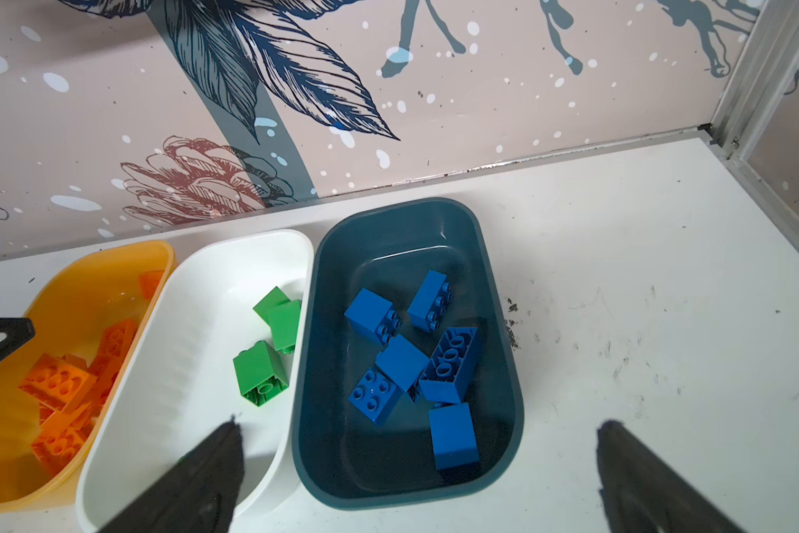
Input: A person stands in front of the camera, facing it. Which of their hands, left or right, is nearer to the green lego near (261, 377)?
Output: Right.
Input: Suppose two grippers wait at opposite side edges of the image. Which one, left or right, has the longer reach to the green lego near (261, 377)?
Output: Right.
